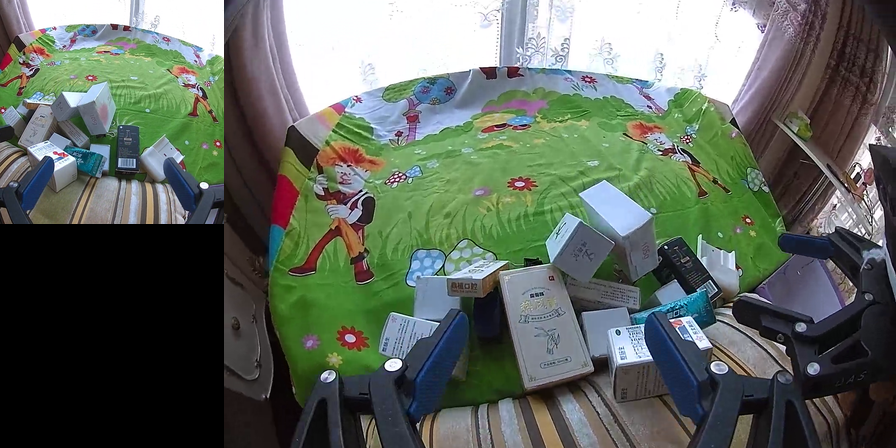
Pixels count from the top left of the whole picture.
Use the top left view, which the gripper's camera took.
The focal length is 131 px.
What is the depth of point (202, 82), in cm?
38.2
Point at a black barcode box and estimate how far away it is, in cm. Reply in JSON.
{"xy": [127, 150], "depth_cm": 20.7}
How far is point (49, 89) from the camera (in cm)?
34.6
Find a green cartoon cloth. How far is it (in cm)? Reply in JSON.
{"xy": [149, 88], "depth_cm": 34.2}
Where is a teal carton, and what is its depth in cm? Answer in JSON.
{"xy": [85, 159], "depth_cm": 16.5}
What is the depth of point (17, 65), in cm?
37.2
